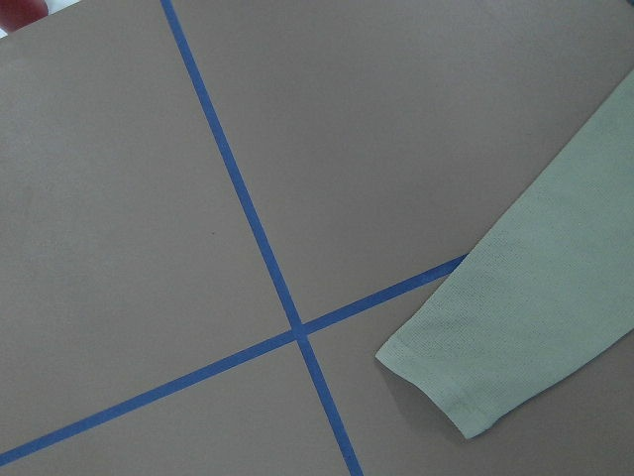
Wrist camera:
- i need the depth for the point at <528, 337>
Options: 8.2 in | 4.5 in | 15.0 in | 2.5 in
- 15.0 in
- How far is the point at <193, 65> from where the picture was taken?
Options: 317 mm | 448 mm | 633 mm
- 448 mm
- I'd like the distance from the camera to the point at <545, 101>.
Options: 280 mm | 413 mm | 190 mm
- 413 mm
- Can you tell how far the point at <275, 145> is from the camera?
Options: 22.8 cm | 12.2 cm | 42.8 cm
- 42.8 cm
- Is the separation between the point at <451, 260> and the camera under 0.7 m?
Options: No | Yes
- Yes
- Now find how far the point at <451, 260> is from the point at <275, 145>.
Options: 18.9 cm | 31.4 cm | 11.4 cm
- 18.9 cm
